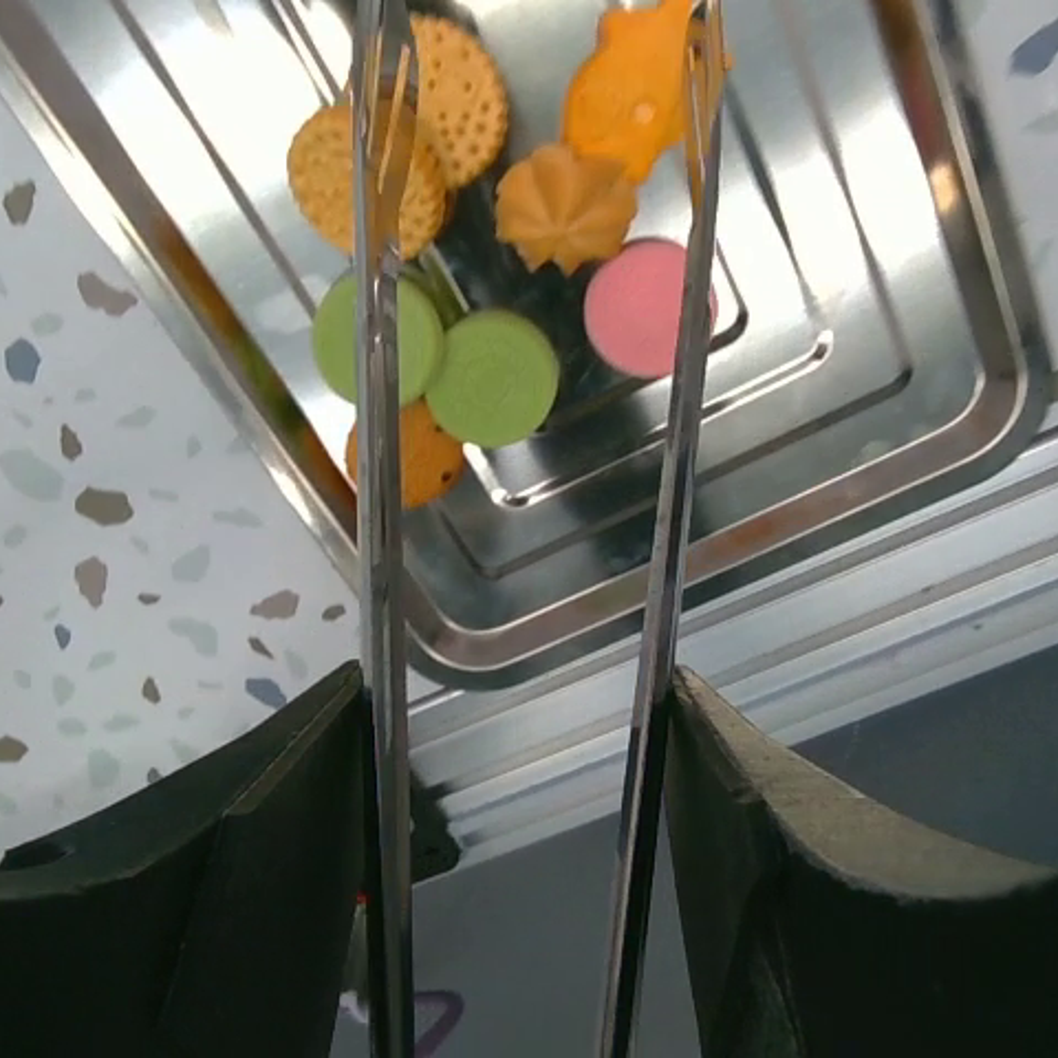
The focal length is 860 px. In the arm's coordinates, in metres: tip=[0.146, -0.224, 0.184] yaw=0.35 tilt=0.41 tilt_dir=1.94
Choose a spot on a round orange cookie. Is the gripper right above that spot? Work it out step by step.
Round orange cookie: pixel (459, 82)
Spot straight below the gripper: (540, 412)
Gap right in the image ≈ -0.023 m
Gap up in the image ≈ 0.100 m
Image right, in the arm's axes = (cos(yaw), sin(yaw)) = (cos(0.35), sin(0.35)) = (0.939, 0.343)
Image up, in the arm's axes = (-sin(yaw), cos(yaw)) = (-0.343, 0.939)
Move = gap right × image right + gap up × image up = -0.023 × (0.939, 0.343) + 0.100 × (-0.343, 0.939) = (-0.056, 0.086) m
New position = tip + move = (0.146, -0.224) + (-0.056, 0.086) = (0.090, -0.138) m
Length of the move = √((-0.056)² + 0.086²) = 0.103 m
Lined up (within 0.02 m)? 0.103 ≥ 0.02, so no
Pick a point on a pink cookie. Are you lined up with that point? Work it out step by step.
Pink cookie: pixel (635, 287)
Spot straight below the gripper: (540, 412)
Gap right in the image ≈ 0.031 m
Gap up in the image ≈ 0.041 m
Image right, in the arm's axes = (cos(yaw), sin(yaw)) = (cos(0.35), sin(0.35)) = (0.939, 0.343)
Image up, in the arm's axes = (-sin(yaw), cos(yaw)) = (-0.343, 0.939)
Move = gap right × image right + gap up × image up = 0.031 × (0.939, 0.343) + 0.041 × (-0.343, 0.939) = (0.015, 0.049) m
New position = tip + move = (0.146, -0.224) + (0.015, 0.049) = (0.161, -0.175) m
Length of the move = √(0.015² + 0.049²) = 0.051 m
Lined up (within 0.02 m)? 0.051 ≥ 0.02, so no
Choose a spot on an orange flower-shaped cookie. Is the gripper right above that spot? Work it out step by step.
Orange flower-shaped cookie: pixel (567, 208)
Spot straight below the gripper: (540, 412)
Gap right in the image ≈ 0.009 m
Gap up in the image ≈ 0.066 m
Image right, in the arm's axes = (cos(yaw), sin(yaw)) = (cos(0.35), sin(0.35)) = (0.939, 0.343)
Image up, in the arm's axes = (-sin(yaw), cos(yaw)) = (-0.343, 0.939)
Move = gap right × image right + gap up × image up = 0.009 × (0.939, 0.343) + 0.066 × (-0.343, 0.939) = (-0.014, 0.065) m
New position = tip + move = (0.146, -0.224) + (-0.014, 0.065) = (0.132, -0.159) m
Length of the move = √((-0.014)² + 0.065²) = 0.066 m
Lined up (within 0.02 m)? 0.066 ≥ 0.02, so no
